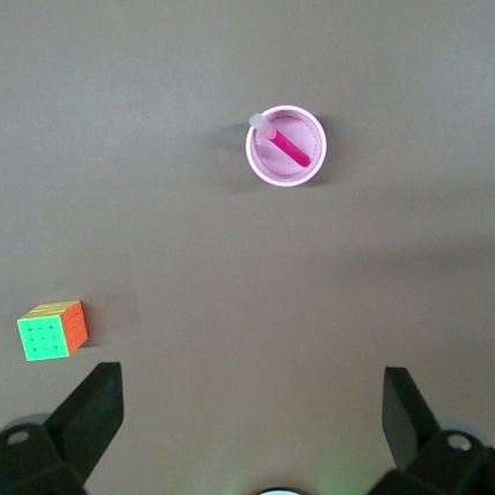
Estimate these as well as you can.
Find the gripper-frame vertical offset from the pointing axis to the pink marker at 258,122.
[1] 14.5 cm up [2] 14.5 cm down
1
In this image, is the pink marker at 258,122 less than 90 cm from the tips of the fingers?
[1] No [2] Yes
2
